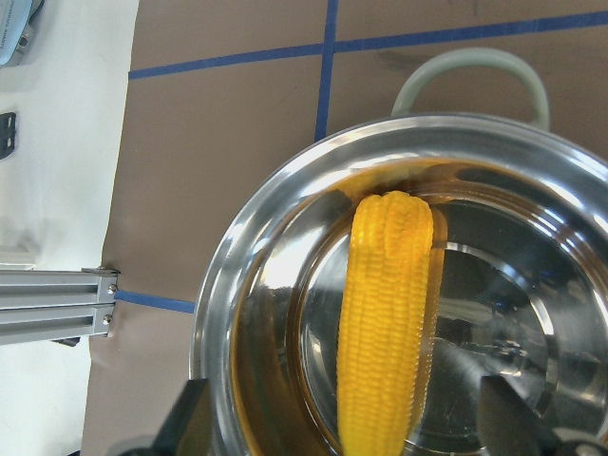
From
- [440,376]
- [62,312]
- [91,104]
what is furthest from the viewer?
[91,104]

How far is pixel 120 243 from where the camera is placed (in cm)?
45.6

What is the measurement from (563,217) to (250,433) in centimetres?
19.7

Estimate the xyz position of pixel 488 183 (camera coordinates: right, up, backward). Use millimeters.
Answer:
(93, 22, -226)

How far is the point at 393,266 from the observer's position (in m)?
0.240

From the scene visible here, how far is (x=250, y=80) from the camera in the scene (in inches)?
16.07

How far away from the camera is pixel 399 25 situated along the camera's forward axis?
0.353 meters

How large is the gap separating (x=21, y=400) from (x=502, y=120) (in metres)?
0.702

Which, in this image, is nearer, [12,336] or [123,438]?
[12,336]

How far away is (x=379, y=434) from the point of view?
243 mm

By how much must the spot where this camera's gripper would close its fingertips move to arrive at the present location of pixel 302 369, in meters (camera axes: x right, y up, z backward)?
(-0.016, -0.038, -0.137)

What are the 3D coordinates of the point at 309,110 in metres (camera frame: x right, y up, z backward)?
(0.001, 0.101, -0.379)

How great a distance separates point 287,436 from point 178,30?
1.304 ft

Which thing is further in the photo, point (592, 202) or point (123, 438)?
point (123, 438)

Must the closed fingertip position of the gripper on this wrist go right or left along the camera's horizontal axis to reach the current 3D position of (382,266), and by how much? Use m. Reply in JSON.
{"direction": "right", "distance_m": 0.029}

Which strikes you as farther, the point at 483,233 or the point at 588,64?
the point at 588,64

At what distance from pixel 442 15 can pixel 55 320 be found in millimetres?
419

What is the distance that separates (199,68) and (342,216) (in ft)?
0.850

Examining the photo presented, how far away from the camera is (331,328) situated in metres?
0.296

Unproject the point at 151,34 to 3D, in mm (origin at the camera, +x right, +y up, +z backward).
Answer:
(-167, 206, -468)

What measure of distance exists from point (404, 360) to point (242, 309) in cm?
9.5

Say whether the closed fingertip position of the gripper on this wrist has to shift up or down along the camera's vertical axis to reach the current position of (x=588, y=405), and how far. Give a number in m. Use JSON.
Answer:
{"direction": "down", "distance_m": 0.035}

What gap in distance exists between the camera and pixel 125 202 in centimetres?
45.9

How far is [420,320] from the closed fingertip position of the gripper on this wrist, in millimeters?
93

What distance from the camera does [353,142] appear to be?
0.218 meters

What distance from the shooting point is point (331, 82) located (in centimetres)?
37.3

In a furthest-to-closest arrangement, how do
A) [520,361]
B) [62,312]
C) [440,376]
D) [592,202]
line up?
[62,312]
[440,376]
[520,361]
[592,202]
